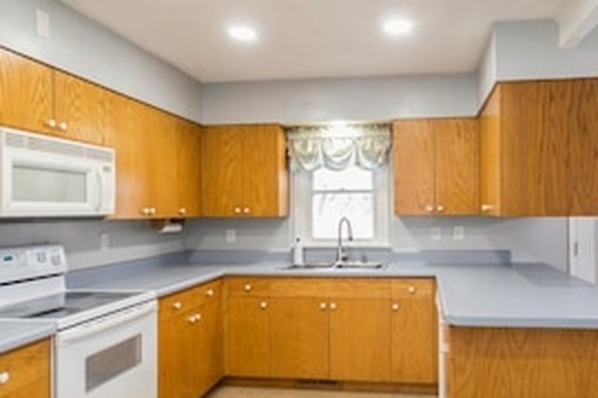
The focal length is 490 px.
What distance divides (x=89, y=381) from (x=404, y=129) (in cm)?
279

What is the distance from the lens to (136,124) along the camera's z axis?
3.40 m

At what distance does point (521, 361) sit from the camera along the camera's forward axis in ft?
6.61

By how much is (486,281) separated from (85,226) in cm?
259

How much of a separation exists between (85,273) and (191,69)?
1.74 meters

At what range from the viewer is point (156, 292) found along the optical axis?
2.98 m

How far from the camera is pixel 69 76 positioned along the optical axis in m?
2.81

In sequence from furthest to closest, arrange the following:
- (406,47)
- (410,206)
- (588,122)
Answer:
(410,206), (406,47), (588,122)

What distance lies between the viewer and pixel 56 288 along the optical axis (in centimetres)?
295

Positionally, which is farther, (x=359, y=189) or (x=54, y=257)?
(x=359, y=189)

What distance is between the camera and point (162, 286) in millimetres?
3178

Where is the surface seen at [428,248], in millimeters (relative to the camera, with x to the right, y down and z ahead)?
(1151, 426, 4107)

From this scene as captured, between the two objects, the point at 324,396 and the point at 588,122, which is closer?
the point at 588,122

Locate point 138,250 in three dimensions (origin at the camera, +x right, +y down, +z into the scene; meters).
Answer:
(-1.17, 0.40, 3.90)

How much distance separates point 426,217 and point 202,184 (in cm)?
194

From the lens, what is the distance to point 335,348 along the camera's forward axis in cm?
375

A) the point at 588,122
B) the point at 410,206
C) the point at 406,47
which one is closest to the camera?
the point at 588,122

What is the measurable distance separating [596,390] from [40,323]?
2.32 metres

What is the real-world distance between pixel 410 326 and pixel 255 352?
1.22 metres

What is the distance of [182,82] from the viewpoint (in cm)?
410

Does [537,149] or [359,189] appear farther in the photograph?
[359,189]

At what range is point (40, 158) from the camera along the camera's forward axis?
8.21 ft

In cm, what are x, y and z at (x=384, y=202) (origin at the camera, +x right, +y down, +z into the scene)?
(80, 3, 429)
